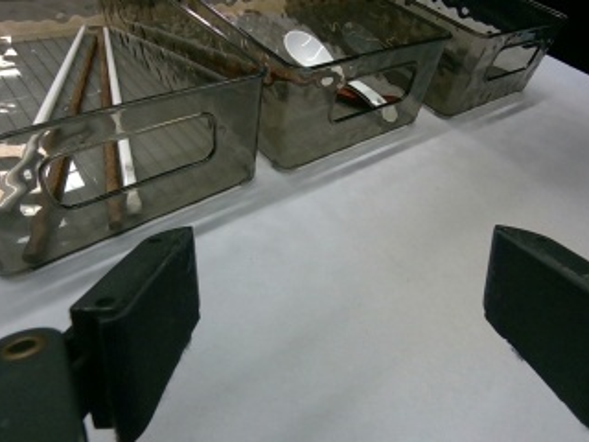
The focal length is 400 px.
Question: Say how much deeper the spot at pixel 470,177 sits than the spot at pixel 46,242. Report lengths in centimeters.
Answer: 11.0 centimetres

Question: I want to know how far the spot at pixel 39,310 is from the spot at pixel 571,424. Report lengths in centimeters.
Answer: 25.3 centimetres

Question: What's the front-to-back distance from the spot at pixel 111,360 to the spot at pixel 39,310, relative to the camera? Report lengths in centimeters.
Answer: 12.5 centimetres

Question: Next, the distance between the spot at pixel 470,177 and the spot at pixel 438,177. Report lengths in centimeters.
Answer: 2.7 centimetres

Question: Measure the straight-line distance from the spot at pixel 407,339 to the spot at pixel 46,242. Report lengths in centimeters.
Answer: 18.2 centimetres

